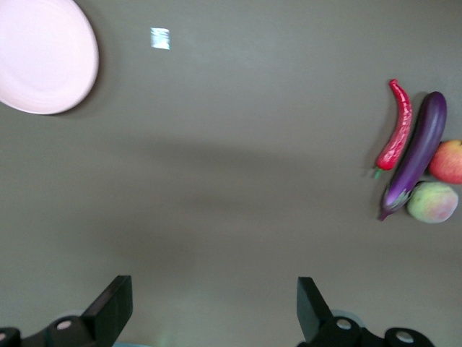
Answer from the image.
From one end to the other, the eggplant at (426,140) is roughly 22.1 cm.
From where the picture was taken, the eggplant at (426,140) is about 47.0 cm away.
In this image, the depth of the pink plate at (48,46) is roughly 44.2 cm.
